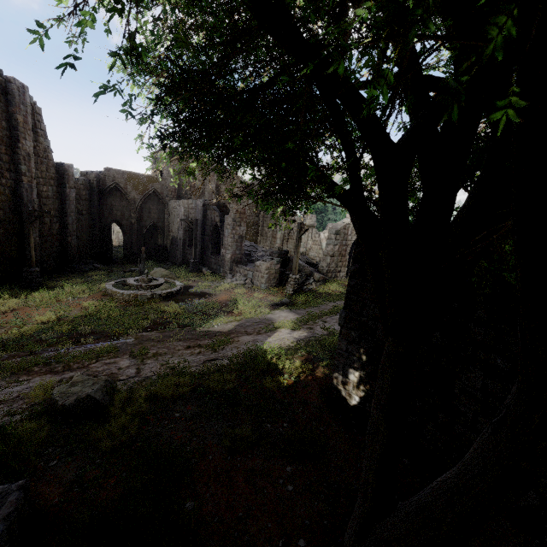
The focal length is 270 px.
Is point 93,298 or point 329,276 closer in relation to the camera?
point 93,298

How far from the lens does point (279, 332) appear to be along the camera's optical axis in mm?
11945

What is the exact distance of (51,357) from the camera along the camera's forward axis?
28.5ft

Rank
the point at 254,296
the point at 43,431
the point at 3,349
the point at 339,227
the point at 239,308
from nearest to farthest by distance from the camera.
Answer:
1. the point at 43,431
2. the point at 3,349
3. the point at 239,308
4. the point at 254,296
5. the point at 339,227

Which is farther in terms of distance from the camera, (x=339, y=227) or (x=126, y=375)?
(x=339, y=227)

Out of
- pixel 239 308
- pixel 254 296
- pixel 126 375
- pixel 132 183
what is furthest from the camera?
pixel 132 183

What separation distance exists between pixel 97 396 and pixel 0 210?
55.3 ft

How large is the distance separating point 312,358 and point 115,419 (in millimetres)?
6351

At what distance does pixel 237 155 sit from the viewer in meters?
3.32

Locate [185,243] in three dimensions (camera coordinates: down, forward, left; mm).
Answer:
(-3314, 29875, 9663)

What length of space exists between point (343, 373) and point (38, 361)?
909cm

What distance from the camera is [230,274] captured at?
69.9 feet

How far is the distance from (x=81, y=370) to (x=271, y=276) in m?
12.7

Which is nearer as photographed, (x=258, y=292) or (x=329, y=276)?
(x=258, y=292)

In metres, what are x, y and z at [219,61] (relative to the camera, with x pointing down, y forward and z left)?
(-1.94, 2.51, 0.50)

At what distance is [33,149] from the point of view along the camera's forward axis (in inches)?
746

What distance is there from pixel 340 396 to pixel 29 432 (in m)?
7.29

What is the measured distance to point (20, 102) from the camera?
55.5ft

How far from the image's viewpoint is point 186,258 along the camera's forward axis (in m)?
29.8

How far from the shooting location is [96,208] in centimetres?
2748

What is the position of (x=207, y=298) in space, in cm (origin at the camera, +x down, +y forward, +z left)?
(148, 1605, 389)

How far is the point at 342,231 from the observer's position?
23.7 meters

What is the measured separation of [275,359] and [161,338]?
4545 millimetres
